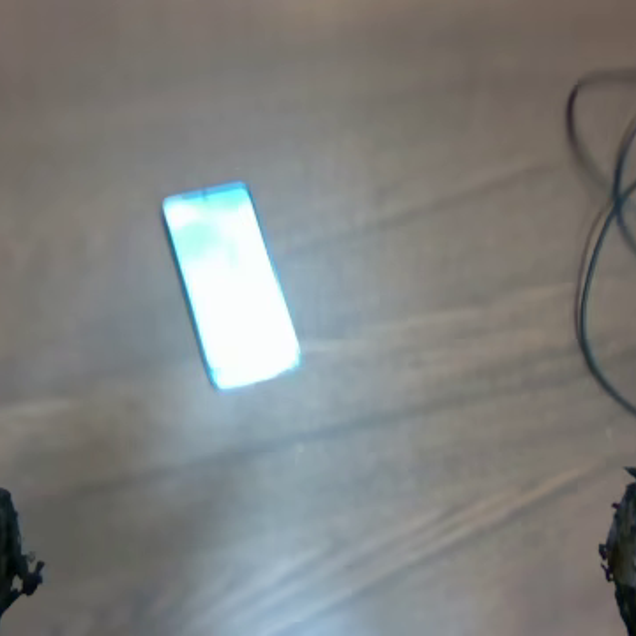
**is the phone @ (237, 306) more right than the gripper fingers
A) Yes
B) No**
B) No

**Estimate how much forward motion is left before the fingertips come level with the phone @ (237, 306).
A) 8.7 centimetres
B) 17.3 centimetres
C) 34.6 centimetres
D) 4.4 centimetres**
C) 34.6 centimetres

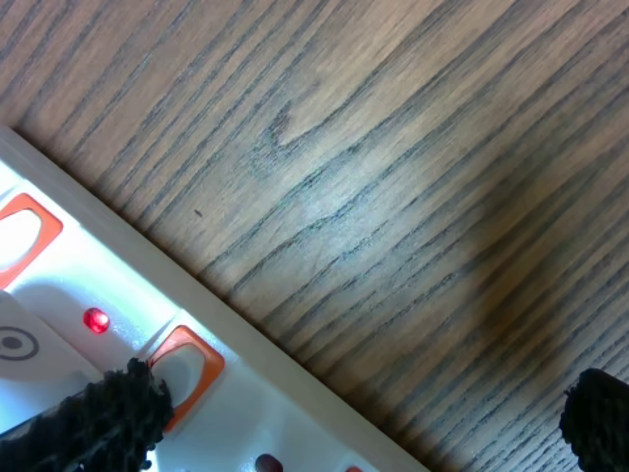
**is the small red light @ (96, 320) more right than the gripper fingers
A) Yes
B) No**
B) No

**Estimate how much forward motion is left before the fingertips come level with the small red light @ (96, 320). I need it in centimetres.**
1.2 centimetres

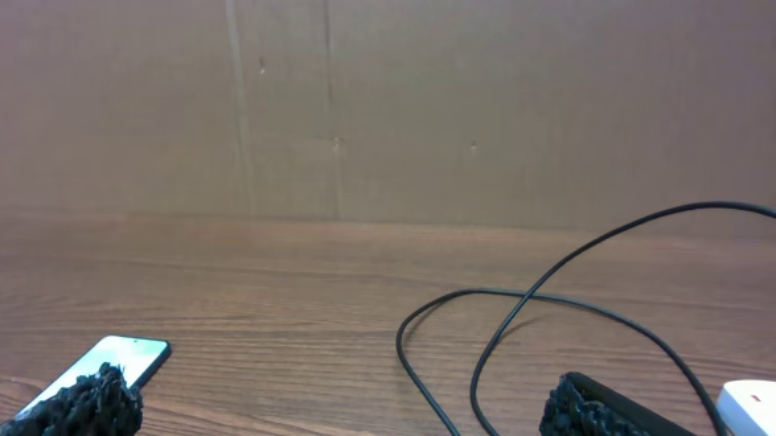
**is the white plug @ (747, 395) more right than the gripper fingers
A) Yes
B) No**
A) Yes

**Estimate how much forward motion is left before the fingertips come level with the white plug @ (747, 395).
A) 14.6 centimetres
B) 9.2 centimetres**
A) 14.6 centimetres

